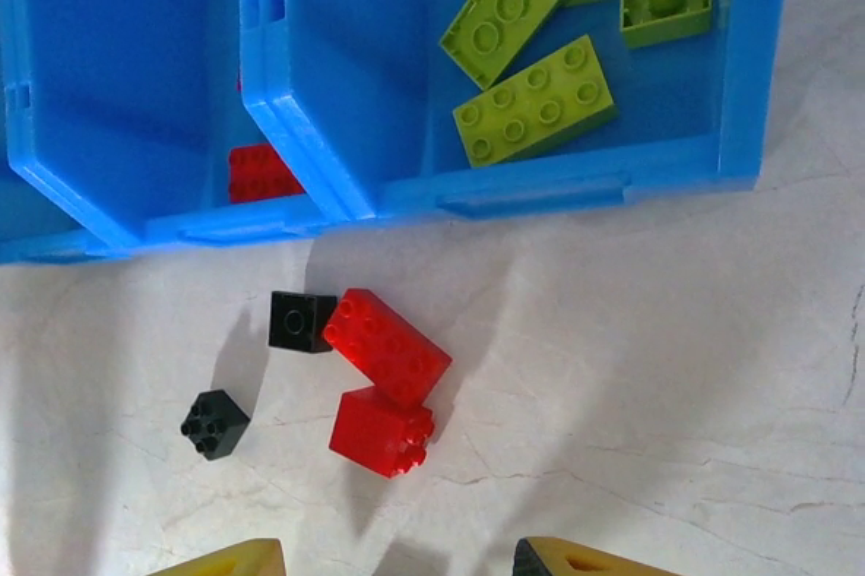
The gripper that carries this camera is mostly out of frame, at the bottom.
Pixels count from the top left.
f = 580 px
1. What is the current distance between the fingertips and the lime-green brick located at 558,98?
~21.9 cm
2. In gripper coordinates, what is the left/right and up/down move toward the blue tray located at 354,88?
Left 1.7 cm, up 6.6 cm
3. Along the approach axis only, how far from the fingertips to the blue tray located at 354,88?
~18.7 cm
